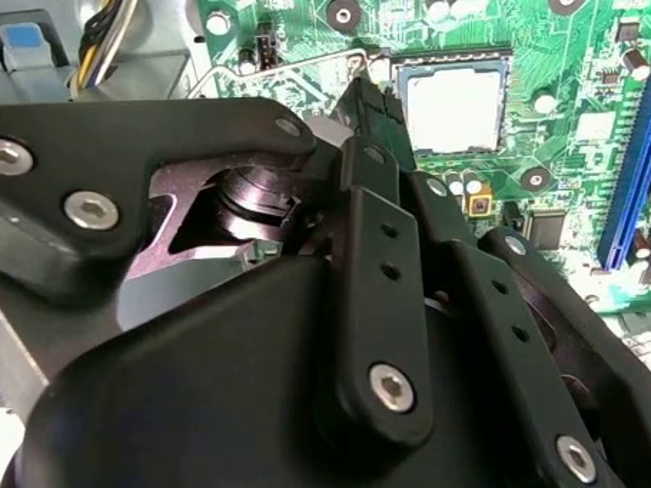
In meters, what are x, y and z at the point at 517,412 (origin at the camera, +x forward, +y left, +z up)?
(0.078, -0.026, -0.023)

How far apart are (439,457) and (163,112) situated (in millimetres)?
72

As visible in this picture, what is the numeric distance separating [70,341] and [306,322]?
0.031m

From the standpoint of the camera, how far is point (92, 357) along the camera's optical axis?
6.3cm

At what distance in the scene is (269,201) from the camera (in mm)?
120

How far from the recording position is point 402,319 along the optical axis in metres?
0.081

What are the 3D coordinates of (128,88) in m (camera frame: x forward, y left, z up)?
(0.197, 0.069, 0.055)

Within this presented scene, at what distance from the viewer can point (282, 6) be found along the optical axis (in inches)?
7.54

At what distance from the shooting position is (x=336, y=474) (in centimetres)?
6.5

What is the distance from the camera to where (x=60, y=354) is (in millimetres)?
69

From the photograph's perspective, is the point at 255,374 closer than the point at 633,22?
Yes

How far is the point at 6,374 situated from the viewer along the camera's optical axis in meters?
0.071

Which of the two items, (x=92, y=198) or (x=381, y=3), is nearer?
(x=92, y=198)

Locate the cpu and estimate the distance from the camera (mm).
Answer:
(455, 110), 211 mm

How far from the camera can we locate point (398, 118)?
0.161 meters

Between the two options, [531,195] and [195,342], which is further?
[531,195]

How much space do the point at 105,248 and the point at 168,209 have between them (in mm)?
34

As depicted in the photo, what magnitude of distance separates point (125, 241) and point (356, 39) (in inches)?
5.89
